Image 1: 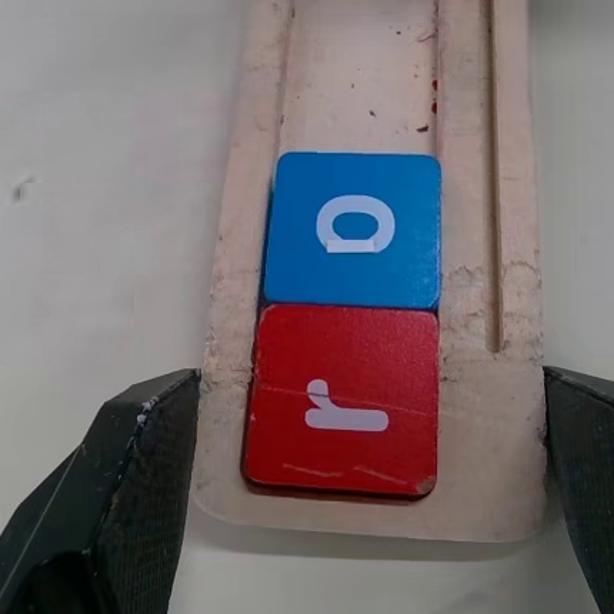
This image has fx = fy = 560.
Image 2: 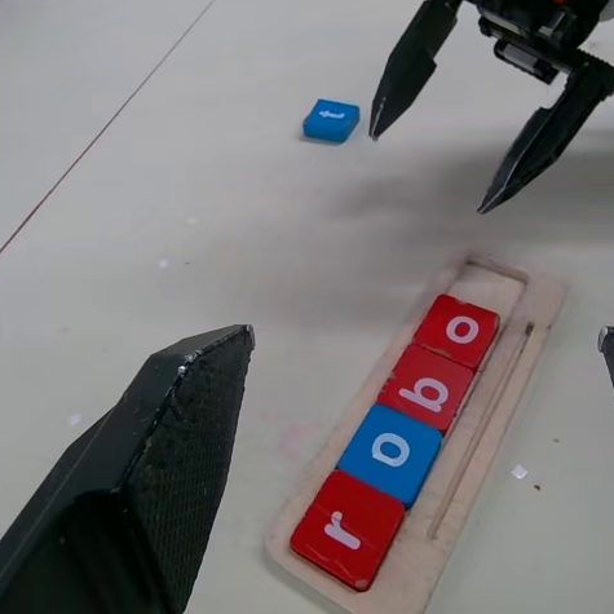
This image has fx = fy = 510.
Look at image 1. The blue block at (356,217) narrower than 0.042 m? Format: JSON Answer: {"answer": true}
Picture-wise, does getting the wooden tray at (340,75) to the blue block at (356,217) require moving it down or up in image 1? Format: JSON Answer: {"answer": "down"}
